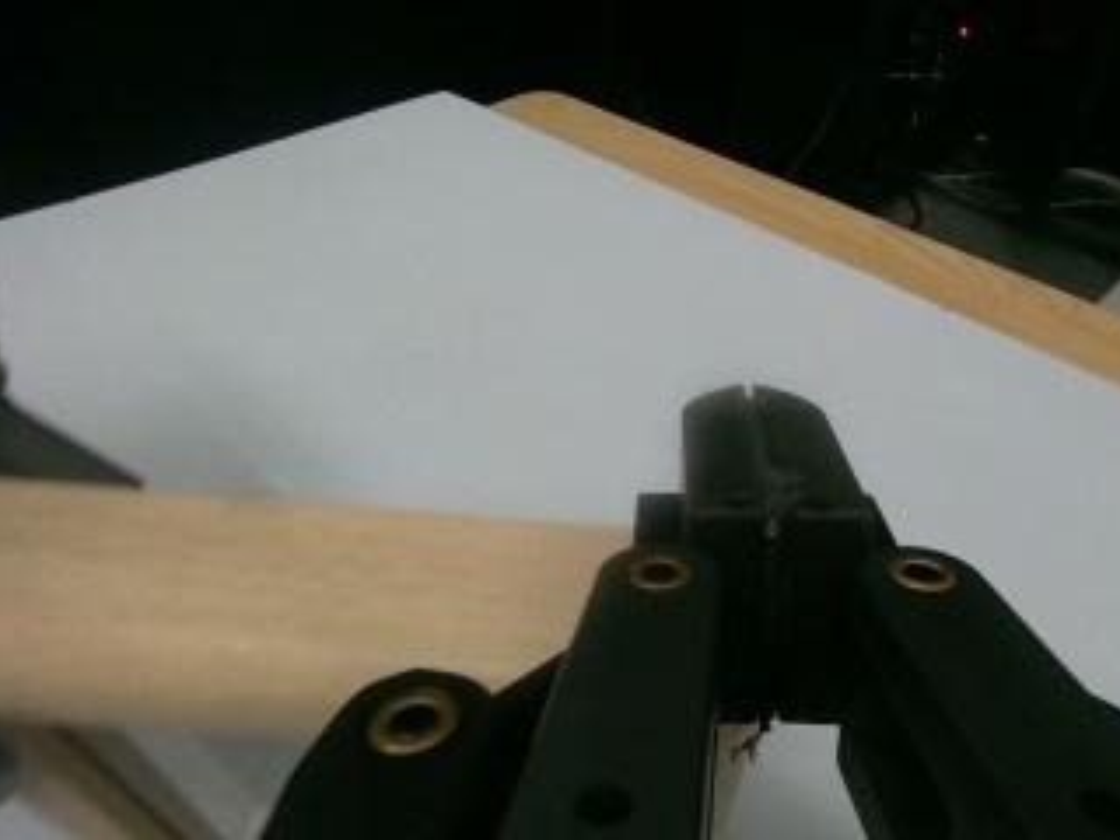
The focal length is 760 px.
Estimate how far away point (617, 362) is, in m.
0.34
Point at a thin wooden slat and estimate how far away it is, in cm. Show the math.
Position in the image: (138, 607)
Endpoints: (263, 734), (281, 500)
Size in pixels = √((281 - 263)² + (734 - 500)²) = 235 px
Real size ≈ 3.3 cm
Distance from the camera = focal length × real size / size in pixels = 760 × 3.3 / 235 = 10.7 cm
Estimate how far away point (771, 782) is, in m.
0.20
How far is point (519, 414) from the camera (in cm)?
30.7
